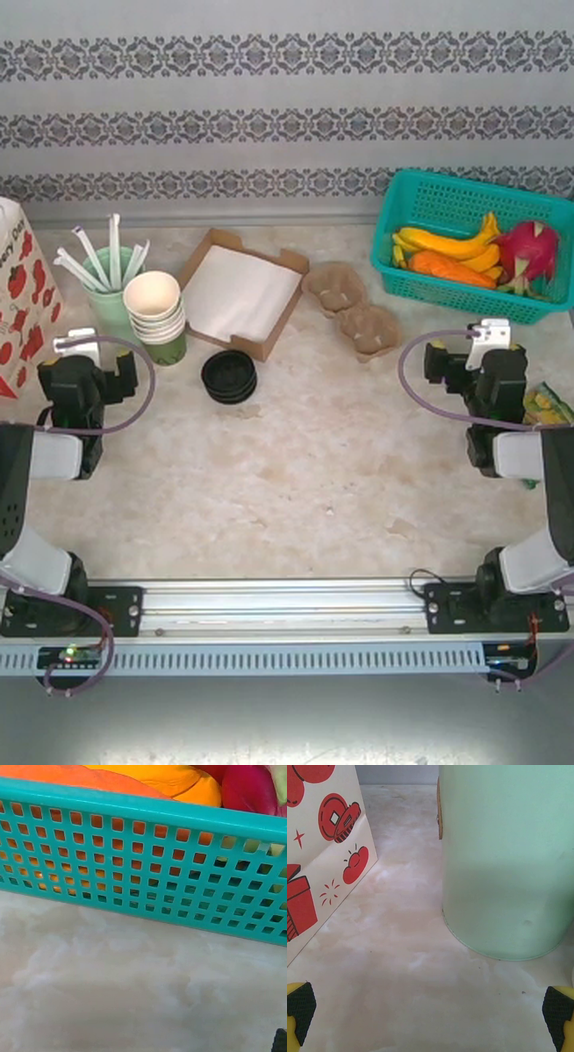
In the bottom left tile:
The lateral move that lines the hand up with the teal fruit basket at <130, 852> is 1.4 cm right.
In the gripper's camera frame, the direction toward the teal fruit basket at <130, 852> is up.
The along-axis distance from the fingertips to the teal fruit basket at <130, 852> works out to 11.3 cm.
